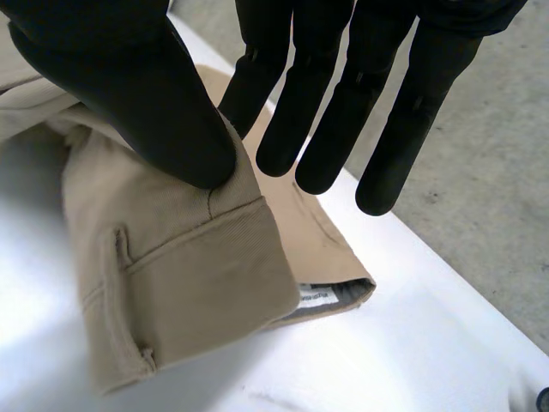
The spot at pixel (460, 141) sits 57.8 cm from the camera.
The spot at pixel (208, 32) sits 82.4 cm from the camera.
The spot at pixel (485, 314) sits 53.1 cm from the camera.
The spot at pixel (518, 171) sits 54.0 cm from the camera.
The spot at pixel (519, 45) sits 51.6 cm from the camera.
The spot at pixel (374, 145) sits 65.6 cm from the camera.
